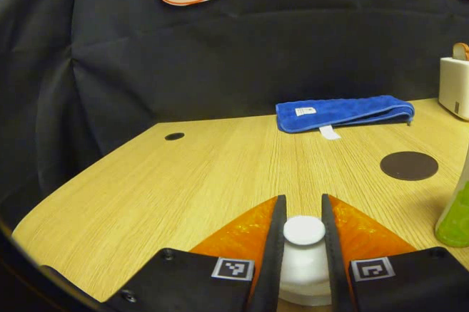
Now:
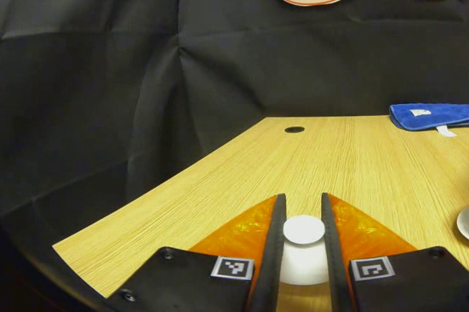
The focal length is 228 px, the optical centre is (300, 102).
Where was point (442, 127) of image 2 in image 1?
[326, 127]
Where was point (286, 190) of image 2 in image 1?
[132, 205]
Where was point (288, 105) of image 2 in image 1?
[175, 110]
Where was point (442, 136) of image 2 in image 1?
[325, 138]
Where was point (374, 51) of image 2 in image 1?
[252, 48]
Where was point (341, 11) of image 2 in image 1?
[220, 7]
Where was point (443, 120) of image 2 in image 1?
[328, 120]
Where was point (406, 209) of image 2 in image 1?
hidden
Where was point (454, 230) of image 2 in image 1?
hidden
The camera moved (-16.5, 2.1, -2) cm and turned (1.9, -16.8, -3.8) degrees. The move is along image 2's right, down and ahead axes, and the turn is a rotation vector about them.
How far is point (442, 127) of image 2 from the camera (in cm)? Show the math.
Same point in image 1: (326, 127)
Lens distortion: too large to triangulate
Estimated depth ≈ 52.7 cm
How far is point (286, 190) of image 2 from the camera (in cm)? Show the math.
Same point in image 1: (132, 205)
Lens distortion: too large to triangulate
Estimated depth ≈ 32.2 cm
